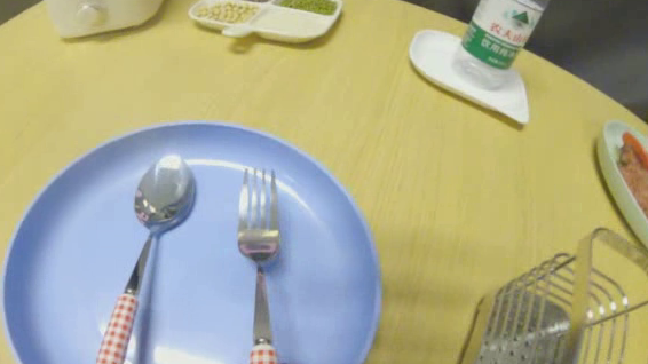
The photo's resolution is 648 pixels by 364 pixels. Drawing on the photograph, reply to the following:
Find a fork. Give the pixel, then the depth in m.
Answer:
[259, 258], 0.191 m

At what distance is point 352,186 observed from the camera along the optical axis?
0.868ft

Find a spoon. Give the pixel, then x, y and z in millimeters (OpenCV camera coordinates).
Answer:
(135,281), at (-97, 58, 170)

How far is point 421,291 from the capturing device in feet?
0.732

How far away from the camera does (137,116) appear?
0.276 m

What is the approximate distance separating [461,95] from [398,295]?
25.2 cm

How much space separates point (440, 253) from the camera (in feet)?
0.798

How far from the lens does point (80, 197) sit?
198 mm

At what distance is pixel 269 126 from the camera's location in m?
0.289

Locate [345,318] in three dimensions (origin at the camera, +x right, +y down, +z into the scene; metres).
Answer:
(0.013, 0.081, 0.184)

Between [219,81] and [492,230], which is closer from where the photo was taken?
[492,230]

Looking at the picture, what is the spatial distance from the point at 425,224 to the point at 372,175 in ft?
0.184

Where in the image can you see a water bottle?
(505,13)

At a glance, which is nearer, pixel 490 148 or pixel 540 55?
pixel 490 148

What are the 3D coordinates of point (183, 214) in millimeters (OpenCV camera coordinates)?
(-84, 21, 213)

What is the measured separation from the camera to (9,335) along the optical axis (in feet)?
0.397

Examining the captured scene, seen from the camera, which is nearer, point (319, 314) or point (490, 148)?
point (319, 314)

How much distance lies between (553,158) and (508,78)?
0.443 feet

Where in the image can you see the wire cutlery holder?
[564,338]

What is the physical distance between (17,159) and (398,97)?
13.44 inches

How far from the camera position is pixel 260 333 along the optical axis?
0.147 m

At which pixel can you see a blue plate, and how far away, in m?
(319, 281), 0.202 m
